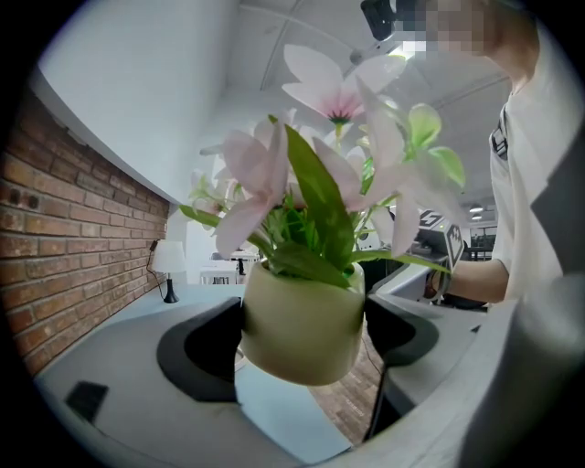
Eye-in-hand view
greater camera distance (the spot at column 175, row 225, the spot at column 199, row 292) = the spot at column 175, row 225
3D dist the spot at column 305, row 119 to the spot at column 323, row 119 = 0.3 meters
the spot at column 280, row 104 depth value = 1.4 meters
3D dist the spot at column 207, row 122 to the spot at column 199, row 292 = 1.6 meters
